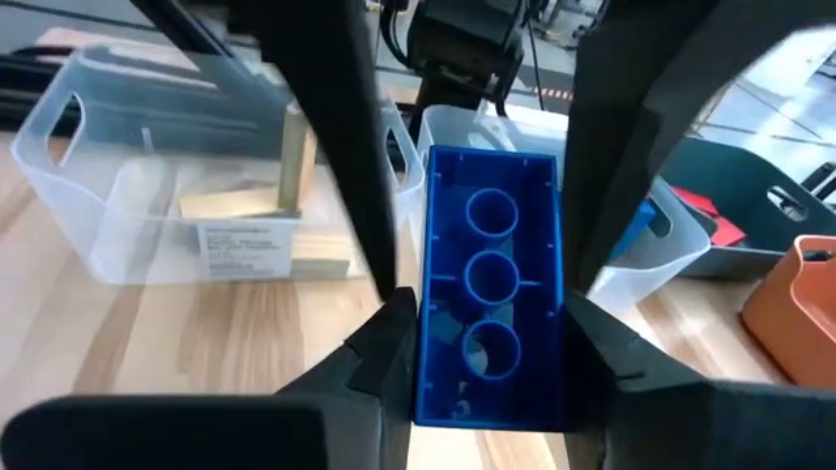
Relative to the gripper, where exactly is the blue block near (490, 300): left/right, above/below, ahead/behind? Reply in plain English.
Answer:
0.2 inches to the right, 0.2 inches up and 0.3 inches back, relative to the hand.
